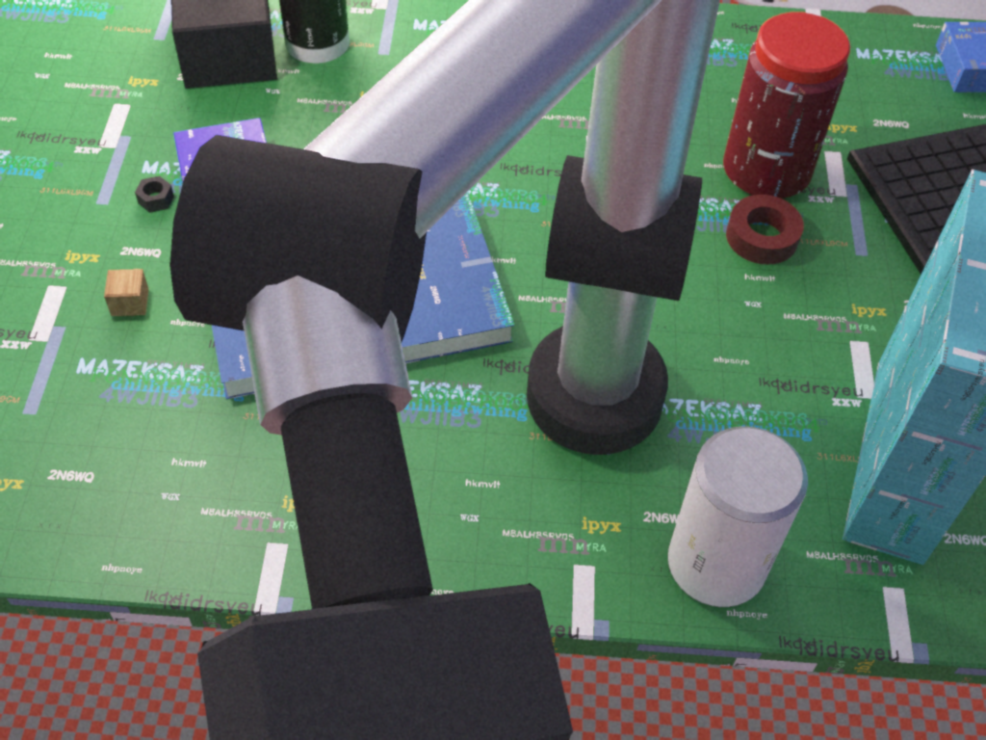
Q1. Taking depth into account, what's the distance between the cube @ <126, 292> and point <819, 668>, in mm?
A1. 558

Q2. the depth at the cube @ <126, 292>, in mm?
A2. 903

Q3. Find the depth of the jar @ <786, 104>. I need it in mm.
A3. 925

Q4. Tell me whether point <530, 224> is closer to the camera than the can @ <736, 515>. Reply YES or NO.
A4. NO.

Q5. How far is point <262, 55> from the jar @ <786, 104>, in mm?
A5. 448

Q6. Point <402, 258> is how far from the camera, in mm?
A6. 471

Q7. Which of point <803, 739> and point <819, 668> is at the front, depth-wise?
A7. point <819, 668>

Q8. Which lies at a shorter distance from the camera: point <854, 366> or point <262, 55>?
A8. point <854, 366>

